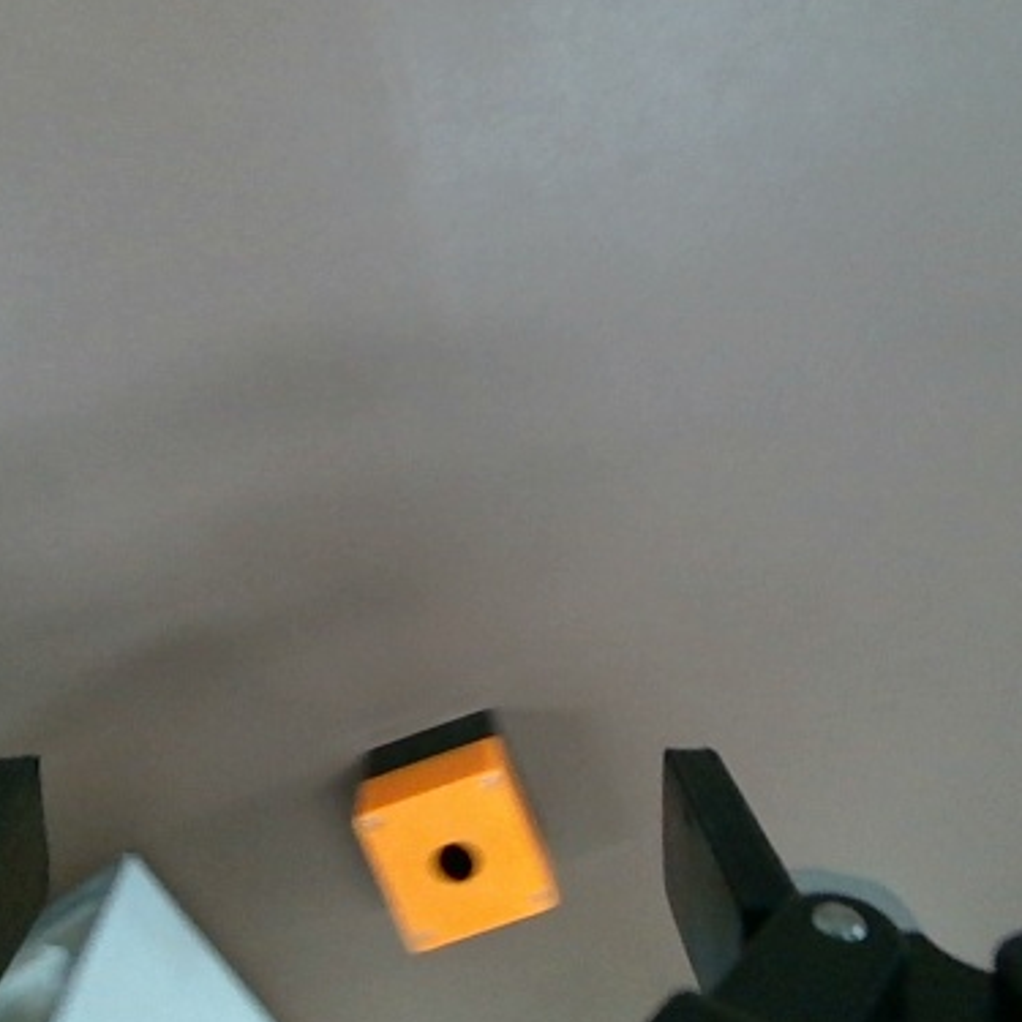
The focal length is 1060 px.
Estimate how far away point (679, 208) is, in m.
0.504
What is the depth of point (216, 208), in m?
0.510
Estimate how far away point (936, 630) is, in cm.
53.8
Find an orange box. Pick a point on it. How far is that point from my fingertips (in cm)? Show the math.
Where the fingertips would meet: at (354, 772), depth ≈ 16.4 cm
Orange box: at (451, 835), depth ≈ 49.6 cm
Ahead = object depth − fingertip depth = 49.6 − 16.4 = 33.2 cm
Right of the fingertips ≈ 2.4 cm
Down from the fingertips ≈ 15.1 cm
Distance = √(ahead² + right² + down²) = √(33.2² + 2.4² + 15.1²) = 36.6 cm
